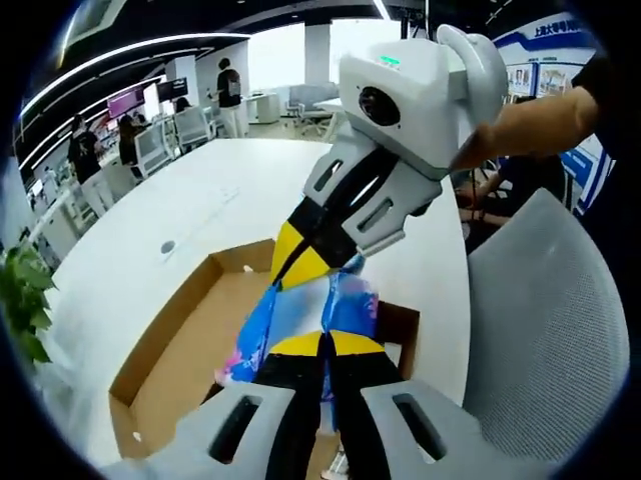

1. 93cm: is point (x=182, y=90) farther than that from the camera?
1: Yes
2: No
1
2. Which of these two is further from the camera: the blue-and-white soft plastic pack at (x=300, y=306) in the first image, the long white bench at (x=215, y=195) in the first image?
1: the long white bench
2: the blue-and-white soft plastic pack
1
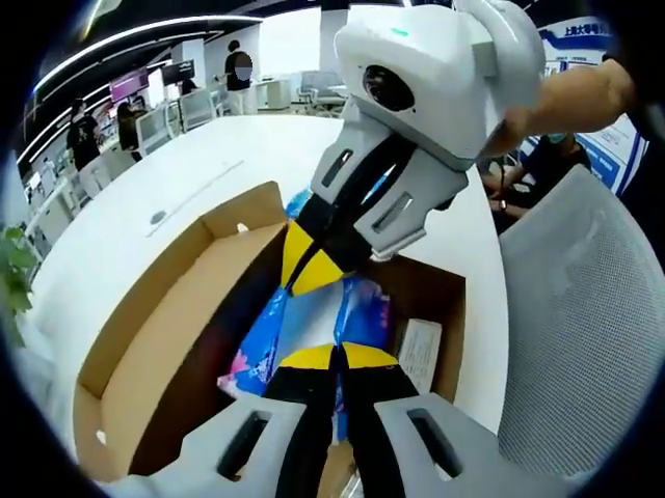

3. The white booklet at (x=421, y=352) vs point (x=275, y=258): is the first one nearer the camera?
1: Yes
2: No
1
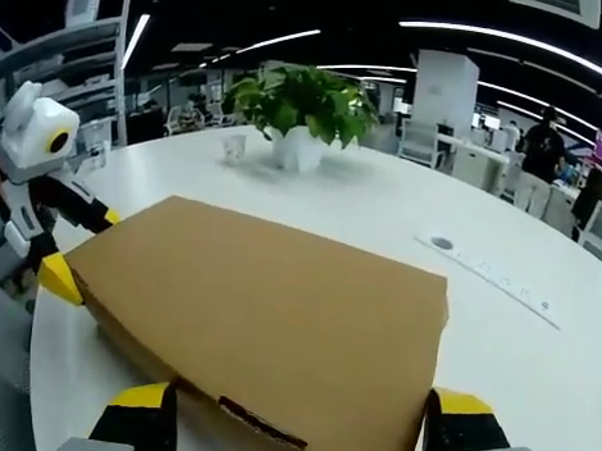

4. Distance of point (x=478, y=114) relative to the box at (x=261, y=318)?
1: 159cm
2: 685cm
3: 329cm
2
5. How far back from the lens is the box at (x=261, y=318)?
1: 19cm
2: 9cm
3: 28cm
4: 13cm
4
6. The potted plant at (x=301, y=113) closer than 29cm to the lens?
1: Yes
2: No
2
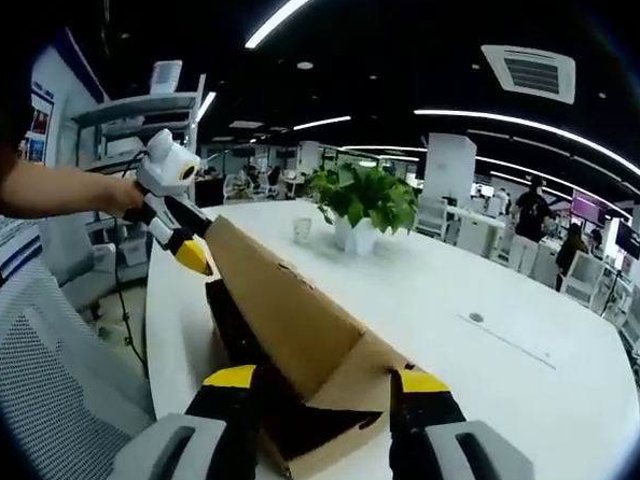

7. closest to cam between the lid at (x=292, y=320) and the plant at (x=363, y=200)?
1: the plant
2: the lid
2
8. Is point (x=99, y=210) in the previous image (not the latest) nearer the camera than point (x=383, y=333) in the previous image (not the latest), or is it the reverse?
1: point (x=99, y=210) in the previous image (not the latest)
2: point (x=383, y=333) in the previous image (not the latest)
2
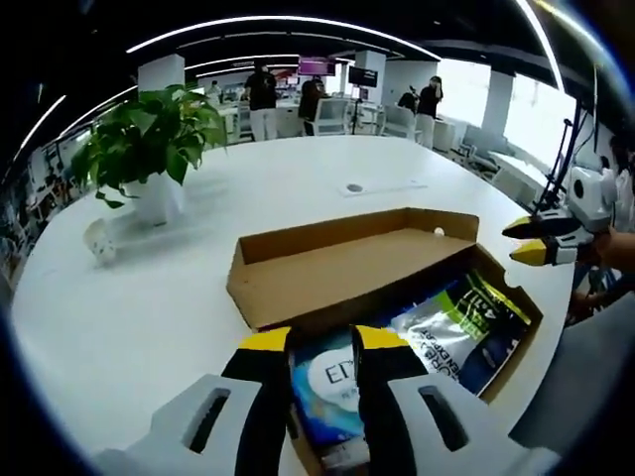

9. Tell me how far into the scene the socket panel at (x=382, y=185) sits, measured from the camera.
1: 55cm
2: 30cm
1
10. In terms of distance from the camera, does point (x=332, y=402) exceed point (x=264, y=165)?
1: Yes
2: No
2
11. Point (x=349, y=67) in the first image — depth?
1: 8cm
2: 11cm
1
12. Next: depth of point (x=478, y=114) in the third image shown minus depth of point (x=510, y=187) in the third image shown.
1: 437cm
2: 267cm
2
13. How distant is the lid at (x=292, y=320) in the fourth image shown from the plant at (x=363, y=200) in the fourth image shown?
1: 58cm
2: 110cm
1
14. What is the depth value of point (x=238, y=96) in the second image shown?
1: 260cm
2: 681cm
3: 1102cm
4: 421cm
1
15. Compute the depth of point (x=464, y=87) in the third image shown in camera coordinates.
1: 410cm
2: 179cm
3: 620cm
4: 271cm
1
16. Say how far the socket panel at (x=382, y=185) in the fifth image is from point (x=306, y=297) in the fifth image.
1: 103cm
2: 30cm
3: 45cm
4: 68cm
3
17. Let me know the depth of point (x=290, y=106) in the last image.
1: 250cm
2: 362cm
1
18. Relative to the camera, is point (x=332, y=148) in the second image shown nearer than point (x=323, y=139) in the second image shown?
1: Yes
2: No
1
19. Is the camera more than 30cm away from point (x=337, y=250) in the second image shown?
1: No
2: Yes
1
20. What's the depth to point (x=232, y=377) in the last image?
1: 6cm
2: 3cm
1
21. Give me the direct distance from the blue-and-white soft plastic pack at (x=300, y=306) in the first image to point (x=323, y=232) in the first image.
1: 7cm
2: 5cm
2
